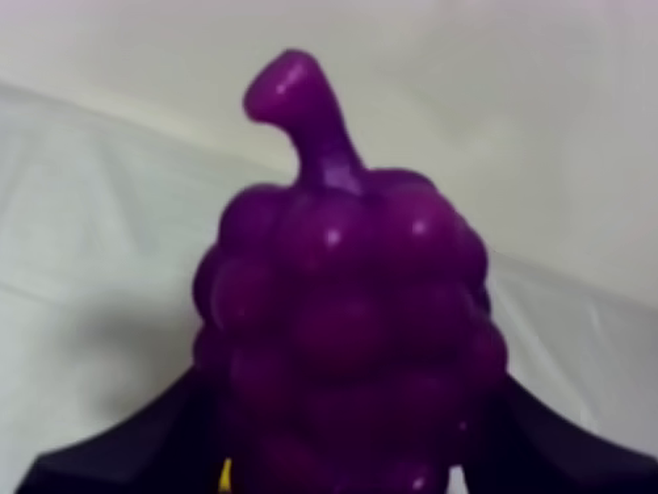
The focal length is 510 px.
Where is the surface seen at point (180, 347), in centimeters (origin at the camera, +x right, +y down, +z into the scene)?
(-12.8, 8.6, 42.1)

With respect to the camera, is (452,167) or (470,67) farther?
(452,167)

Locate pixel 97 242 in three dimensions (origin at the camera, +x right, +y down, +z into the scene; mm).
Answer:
(-209, -4, 428)

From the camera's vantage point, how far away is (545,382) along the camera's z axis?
536mm

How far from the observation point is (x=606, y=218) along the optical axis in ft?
1.614

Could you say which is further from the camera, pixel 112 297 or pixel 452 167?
pixel 452 167

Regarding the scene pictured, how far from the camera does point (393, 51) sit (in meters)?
0.368

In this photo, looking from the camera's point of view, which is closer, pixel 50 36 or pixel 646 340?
pixel 50 36

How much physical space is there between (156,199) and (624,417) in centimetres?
61.5

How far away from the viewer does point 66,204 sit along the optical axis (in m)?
0.429

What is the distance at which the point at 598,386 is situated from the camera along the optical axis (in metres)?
0.561

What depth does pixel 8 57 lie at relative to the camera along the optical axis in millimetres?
430

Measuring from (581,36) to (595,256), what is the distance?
1.052 ft

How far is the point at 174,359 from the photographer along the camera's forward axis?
416 mm

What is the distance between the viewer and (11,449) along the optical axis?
33.5cm

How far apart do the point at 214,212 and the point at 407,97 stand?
20.7 cm

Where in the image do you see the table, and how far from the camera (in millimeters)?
(25, 224), 407 millimeters

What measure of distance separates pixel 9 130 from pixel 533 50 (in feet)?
1.578
